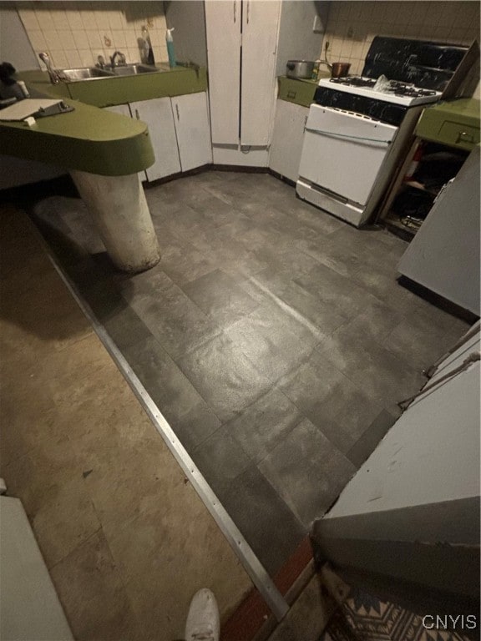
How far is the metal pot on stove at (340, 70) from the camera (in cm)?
227.7
